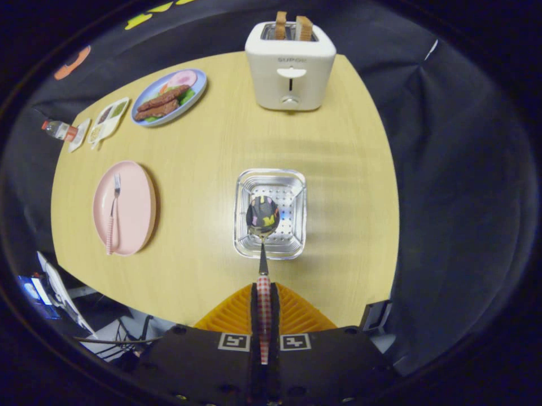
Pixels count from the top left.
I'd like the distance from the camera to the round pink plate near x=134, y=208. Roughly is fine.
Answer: Around 0.29m
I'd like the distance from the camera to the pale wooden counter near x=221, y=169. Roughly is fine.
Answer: Around 0.30m
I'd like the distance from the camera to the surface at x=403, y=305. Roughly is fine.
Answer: Around 0.39m
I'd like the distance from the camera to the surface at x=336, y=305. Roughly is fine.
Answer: Around 0.24m
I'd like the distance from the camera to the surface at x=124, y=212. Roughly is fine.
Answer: Around 0.29m
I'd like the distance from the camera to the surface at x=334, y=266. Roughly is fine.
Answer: Around 0.26m
